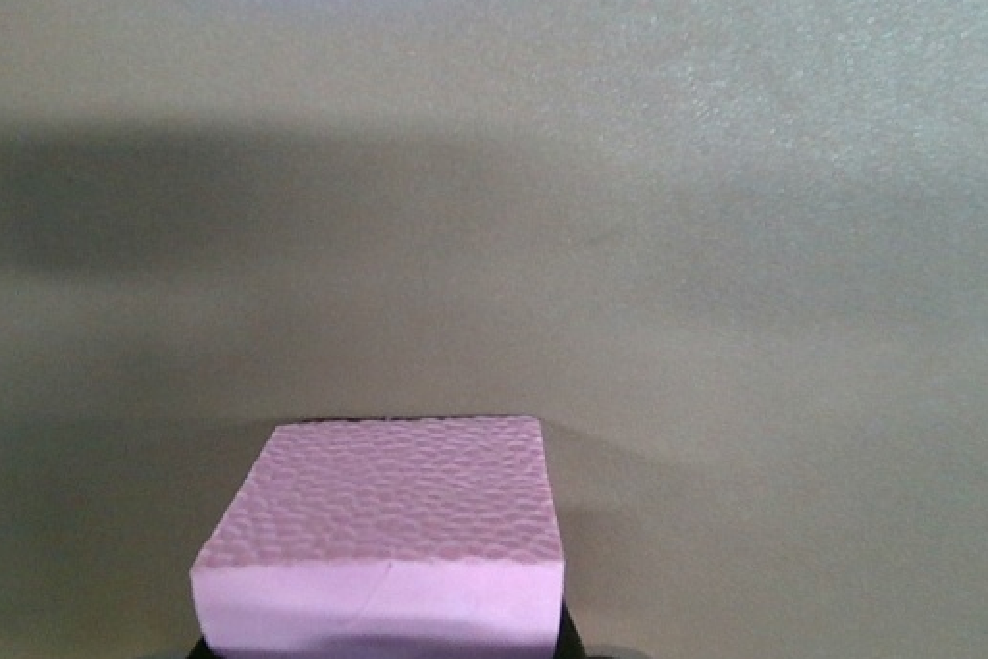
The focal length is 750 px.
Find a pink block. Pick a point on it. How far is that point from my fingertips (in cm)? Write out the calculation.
Where the fingertips would meet: pixel (399, 600), depth ≈ 16.4 cm
Pink block: pixel (378, 577), depth ≈ 11.3 cm
Forward = object depth − fingertip depth = 11.3 − 16.4 = -5.1 cm
Right of the fingertips ≈ 0.0 cm
Down from the fingertips ≈ -2.2 cm
Total distance = √(forward² + right² + down²) = √((-5.1)² + 0.0² + (-2.2)²) = 5.6 cm
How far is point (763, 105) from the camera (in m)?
0.15
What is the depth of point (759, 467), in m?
0.17
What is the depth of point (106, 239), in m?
0.17
